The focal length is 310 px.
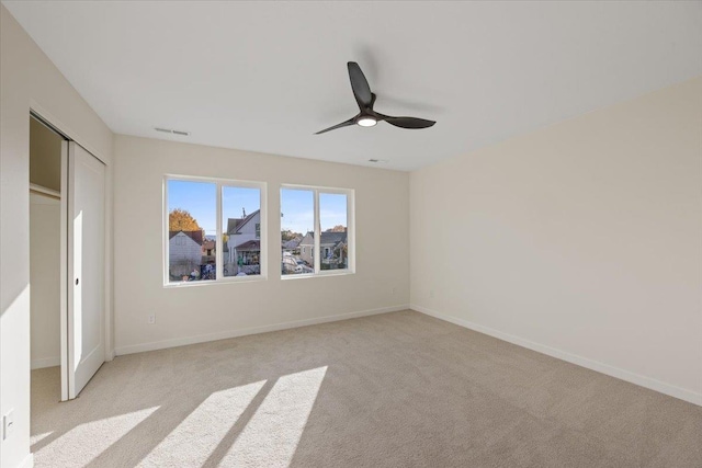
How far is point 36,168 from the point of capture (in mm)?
3152

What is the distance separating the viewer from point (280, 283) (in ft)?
14.7

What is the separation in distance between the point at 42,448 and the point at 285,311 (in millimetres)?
2742

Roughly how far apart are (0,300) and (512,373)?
382 cm

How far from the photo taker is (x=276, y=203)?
4473mm

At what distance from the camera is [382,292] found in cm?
537

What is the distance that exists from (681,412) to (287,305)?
13.4 ft

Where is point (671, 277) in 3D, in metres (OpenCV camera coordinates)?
(2.71, 0.37, 2.59)

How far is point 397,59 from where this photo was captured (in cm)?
216

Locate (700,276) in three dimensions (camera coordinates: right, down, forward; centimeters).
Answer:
(278, 34, 245)

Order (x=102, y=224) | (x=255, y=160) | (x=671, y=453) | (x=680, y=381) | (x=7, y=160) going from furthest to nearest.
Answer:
(x=255, y=160)
(x=102, y=224)
(x=680, y=381)
(x=671, y=453)
(x=7, y=160)

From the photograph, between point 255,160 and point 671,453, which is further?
point 255,160

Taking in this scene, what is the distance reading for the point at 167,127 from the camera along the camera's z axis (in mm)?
3383

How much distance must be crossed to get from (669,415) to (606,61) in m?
2.66

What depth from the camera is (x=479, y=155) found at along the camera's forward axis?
4324mm

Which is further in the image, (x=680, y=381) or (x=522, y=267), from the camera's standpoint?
(x=522, y=267)

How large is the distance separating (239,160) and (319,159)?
1.19 meters

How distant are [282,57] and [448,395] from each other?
9.64 ft

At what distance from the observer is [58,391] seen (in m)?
2.69

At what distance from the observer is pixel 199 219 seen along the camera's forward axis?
412cm

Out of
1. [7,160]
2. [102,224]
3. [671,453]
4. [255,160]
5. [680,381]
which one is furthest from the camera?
[255,160]

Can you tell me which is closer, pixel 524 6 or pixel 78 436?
pixel 524 6

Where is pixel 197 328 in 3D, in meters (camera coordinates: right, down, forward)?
(-1.96, 1.21, 3.93)
